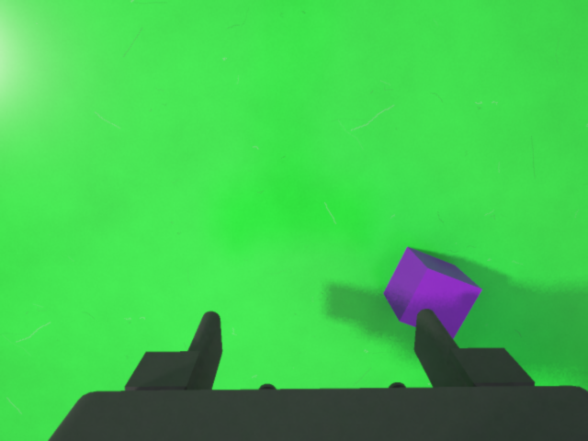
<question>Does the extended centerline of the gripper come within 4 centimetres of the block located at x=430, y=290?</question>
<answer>no</answer>
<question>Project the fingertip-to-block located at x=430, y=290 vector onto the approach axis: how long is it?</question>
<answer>2.6 centimetres</answer>
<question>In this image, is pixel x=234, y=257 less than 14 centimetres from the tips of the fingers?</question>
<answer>yes</answer>
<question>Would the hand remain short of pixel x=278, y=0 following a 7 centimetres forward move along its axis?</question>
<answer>no</answer>
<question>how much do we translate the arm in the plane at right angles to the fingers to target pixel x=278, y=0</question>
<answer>left: 1.6 centimetres, then up: 13.4 centimetres</answer>
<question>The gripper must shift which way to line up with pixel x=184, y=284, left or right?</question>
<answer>left</answer>
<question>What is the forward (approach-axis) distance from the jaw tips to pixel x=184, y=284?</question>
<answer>5.1 centimetres</answer>
